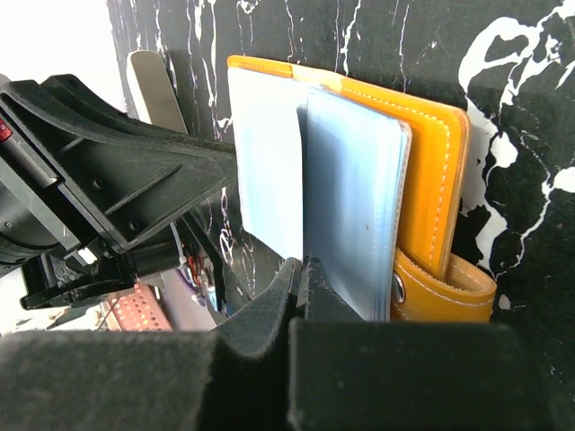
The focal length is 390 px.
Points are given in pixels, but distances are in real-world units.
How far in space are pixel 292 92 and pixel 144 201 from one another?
0.401 ft

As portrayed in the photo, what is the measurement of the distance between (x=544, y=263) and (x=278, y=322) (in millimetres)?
68

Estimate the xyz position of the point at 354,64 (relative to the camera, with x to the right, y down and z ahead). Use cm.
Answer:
(2.4, -5.3, 13.6)

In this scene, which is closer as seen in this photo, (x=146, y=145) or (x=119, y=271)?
(x=146, y=145)

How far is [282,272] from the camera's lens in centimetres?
12.4

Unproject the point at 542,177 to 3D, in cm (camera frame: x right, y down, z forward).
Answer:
(6.1, -0.9, 8.8)

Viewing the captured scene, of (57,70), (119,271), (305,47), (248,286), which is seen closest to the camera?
(305,47)

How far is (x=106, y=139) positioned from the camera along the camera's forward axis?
0.21 m

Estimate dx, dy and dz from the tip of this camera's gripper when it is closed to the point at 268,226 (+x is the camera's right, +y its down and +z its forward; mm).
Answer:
(-15, -13, 50)

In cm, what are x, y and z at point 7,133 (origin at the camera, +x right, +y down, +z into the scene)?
(-13.9, -4.1, 20.7)

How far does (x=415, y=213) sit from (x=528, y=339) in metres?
0.05

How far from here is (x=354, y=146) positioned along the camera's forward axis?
0.12m

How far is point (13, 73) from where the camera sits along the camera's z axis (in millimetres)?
560

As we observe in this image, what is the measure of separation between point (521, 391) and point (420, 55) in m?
0.10

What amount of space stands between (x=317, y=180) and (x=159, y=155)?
112 millimetres

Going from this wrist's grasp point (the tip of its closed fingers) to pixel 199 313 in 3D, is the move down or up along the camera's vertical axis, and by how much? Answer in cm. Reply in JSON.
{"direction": "down", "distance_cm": 11.1}

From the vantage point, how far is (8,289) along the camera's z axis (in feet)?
1.24

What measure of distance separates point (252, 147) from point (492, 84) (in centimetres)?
12.3

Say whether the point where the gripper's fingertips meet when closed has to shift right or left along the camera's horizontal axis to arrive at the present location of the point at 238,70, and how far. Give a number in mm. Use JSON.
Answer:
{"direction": "left", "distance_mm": 29}

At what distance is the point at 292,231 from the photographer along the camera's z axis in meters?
0.17

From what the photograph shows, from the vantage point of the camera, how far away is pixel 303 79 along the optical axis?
15.6 centimetres

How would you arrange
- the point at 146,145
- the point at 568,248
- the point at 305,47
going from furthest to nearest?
the point at 146,145 → the point at 305,47 → the point at 568,248

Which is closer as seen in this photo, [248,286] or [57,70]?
[248,286]

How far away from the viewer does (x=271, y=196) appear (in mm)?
185

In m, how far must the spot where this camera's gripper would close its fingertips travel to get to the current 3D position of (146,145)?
0.12

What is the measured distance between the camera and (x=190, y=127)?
33.5cm

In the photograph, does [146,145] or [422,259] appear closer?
[422,259]
